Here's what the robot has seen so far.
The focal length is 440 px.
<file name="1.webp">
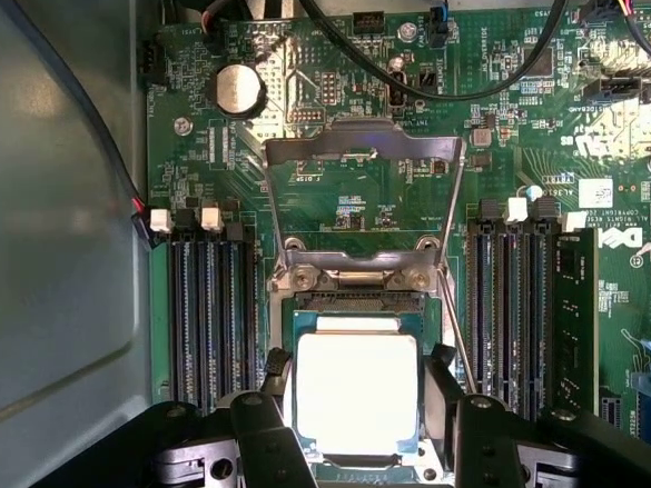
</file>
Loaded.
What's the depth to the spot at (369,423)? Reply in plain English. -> 13.8cm or so.
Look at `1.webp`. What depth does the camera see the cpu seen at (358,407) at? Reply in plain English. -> 13.8cm, roughly.
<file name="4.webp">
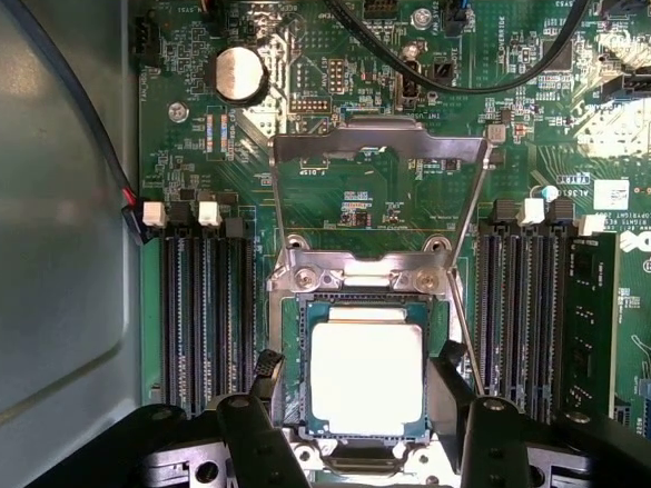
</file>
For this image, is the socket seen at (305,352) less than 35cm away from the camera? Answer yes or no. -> yes
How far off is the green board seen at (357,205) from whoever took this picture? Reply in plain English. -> It's roughly 17.1cm from the lens.
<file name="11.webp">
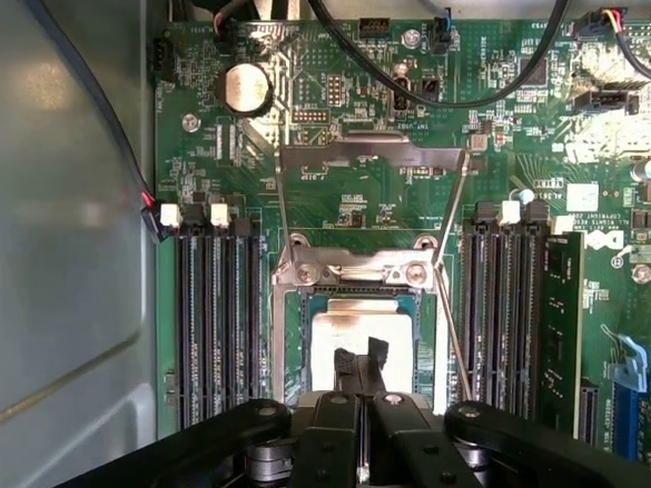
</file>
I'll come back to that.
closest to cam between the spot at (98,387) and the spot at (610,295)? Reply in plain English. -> The spot at (98,387), it seems.
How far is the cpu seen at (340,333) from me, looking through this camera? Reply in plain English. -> 18.4cm, roughly.
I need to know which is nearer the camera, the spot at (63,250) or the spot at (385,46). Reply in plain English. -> That would be the spot at (63,250).
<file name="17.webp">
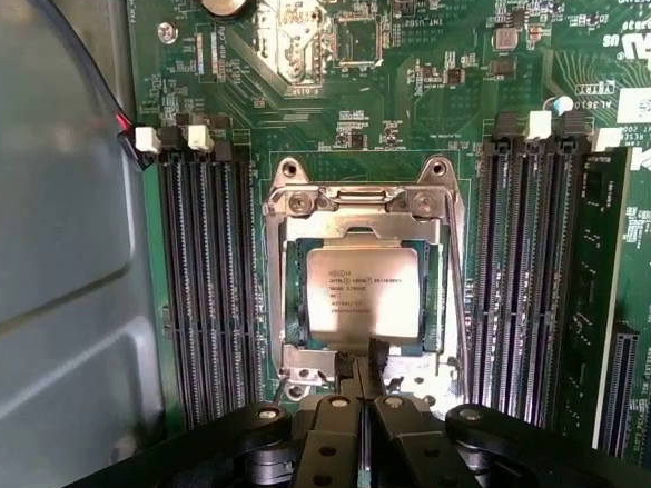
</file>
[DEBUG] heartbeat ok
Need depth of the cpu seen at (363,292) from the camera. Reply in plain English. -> Somewhere near 16.7cm.
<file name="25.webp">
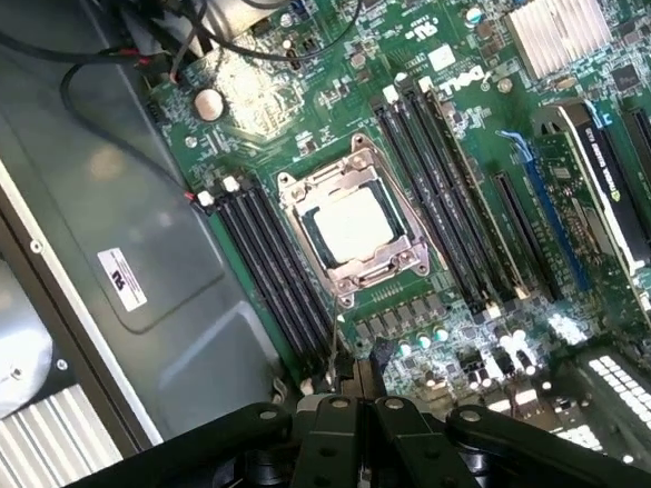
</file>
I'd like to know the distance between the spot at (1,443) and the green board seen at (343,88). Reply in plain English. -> Estimated: 44.3cm.
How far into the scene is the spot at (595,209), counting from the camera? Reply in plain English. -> Around 20.5cm.
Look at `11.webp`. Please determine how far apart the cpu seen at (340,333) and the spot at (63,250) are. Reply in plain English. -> That's roughly 10.6cm.
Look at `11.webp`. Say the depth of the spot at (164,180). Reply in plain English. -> It's 19.1cm away.
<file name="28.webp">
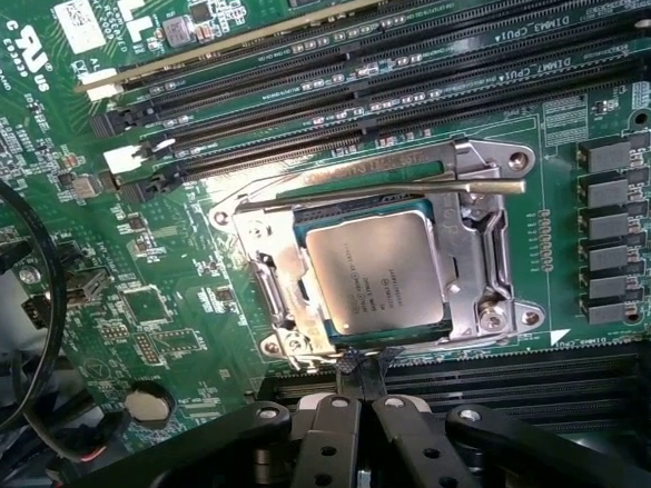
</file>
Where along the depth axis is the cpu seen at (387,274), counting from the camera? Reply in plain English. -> Looks like 13.9cm.
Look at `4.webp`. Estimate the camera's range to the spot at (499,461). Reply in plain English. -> I'd say 7.9cm.
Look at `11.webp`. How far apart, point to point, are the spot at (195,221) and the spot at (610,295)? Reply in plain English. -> They're about 17.8cm apart.
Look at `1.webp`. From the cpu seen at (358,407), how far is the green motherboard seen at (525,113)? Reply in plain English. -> About 13.1cm.
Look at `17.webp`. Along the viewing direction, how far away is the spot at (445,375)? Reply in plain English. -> It's about 17.6cm away.
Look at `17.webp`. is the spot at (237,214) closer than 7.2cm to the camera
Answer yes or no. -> no
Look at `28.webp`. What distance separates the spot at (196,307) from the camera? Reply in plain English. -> Roughly 16.8cm from the viewpoint.
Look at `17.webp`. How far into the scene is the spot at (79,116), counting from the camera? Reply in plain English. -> The spot at (79,116) sits about 14.5cm away.
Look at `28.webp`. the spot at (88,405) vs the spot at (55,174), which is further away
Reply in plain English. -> The more distant is the spot at (88,405).
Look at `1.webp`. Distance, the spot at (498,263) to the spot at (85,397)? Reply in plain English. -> Just about 15.9cm.
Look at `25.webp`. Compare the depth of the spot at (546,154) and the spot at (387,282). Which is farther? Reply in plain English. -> The farther one is the spot at (387,282).
